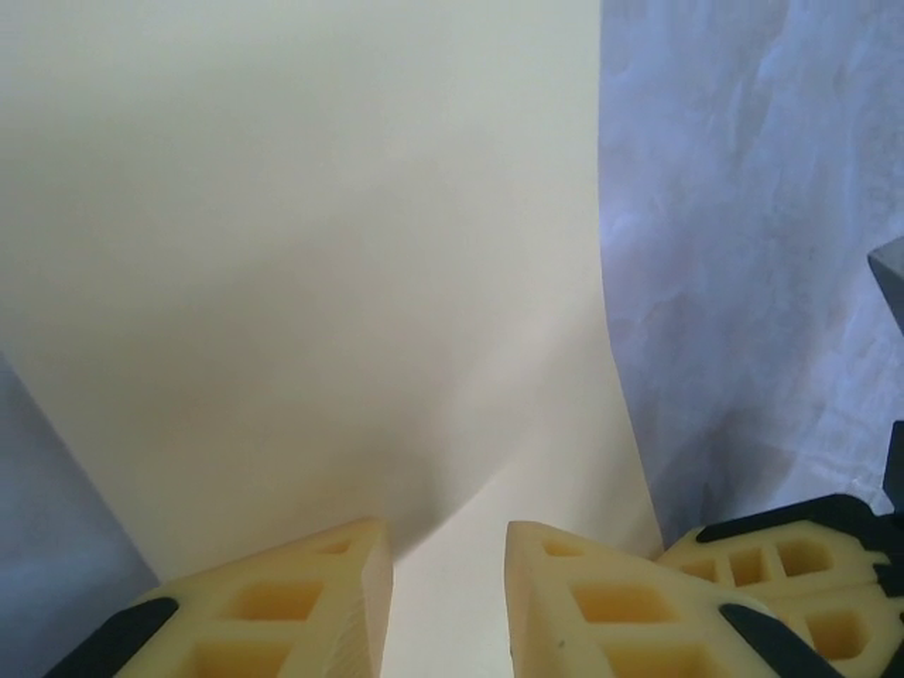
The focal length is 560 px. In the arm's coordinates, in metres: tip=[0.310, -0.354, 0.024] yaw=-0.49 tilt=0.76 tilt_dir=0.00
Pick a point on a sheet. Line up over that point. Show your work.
Sheet: at (325, 281)
Spot straight below the gripper: (418, 529)
Error right in the picture ≈ -0.018 m
Error up in the picture ≈ 0.044 m
Picture right, in the arm's axes = (cos(yaw), sin(yaw)) = (cos(-0.49), sin(-0.49)) = (0.882, -0.471)
Picture up, in the arm's axes = (-sin(yaw), cos(yaw)) = (0.471, 0.882)
Move = error right · picture right + error up · picture up = -0.018 · (0.882, -0.471) + 0.044 · (0.471, 0.882) = (0.005, 0.047) m
New position = tip + move = (0.310, -0.354) + (0.005, 0.047) = (0.315, -0.307) m
Length of the move = √(0.005² + 0.047²) = 0.047 m
Lined up before moving (within 0.02 m)? 0.047 ≥ 0.02, so no
